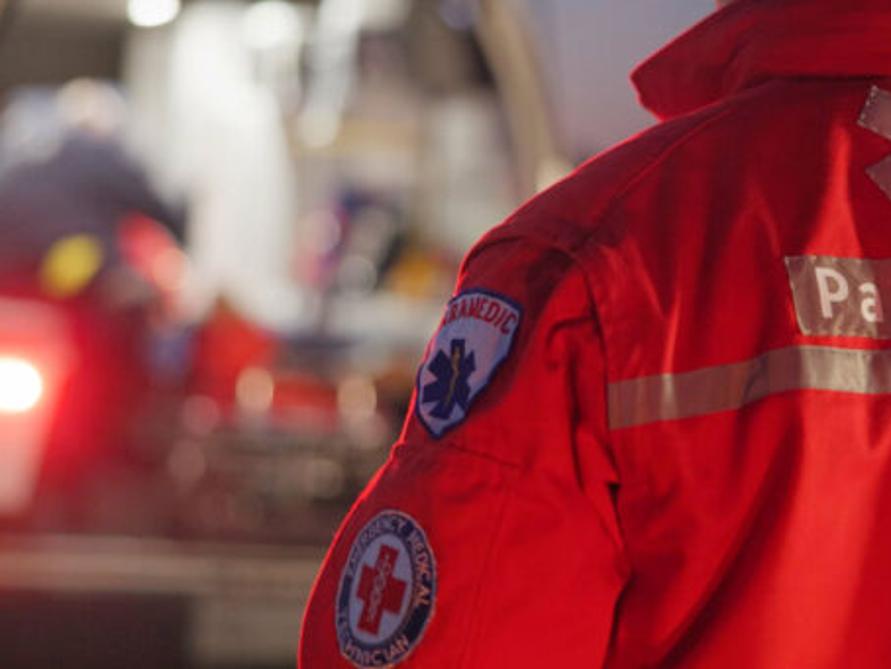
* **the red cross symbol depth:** 4.4ft
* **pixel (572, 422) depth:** 4.3ft
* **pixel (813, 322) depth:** 4.3ft
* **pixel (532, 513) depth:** 4.3ft
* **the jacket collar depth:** 4.6ft
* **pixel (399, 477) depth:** 4.4ft
